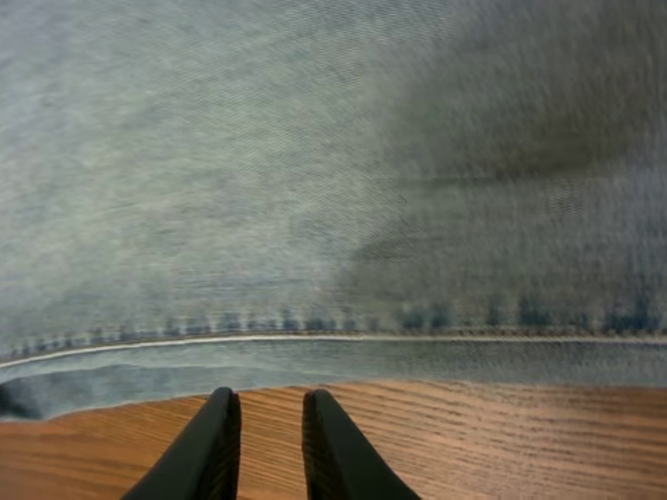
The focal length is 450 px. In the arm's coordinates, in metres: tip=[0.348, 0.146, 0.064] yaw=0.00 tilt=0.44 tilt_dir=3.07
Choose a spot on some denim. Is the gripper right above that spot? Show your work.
Denim: at (245, 181)
Where the gripper would land: (362, 273)
Gap right in the picture ≈ -0.046 m
Gap up in the picture ≈ 0.028 m
Picture right, in the arm's axes = (cos(yaw), sin(yaw)) = (cos(0.00), sin(0.00)) = (1.000, 0.000)
Picture up, in the arm's axes = (-sin(yaw), cos(yaw)) = (0.000, 1.000)
Move = gap right * picture right + gap up * picture up = -0.046 * (1.000, 0.000) + 0.028 * (0.000, 1.000) = (-0.046, 0.028) m
Goal = tip + move = (0.348, 0.146) + (-0.046, 0.028) = (0.302, 0.174) m
Length of the move = sqrt((-0.046)^2 + 0.028^2) = 0.054 m
Lined up (within 0.02 m)? 0.054 >= 0.02, so no
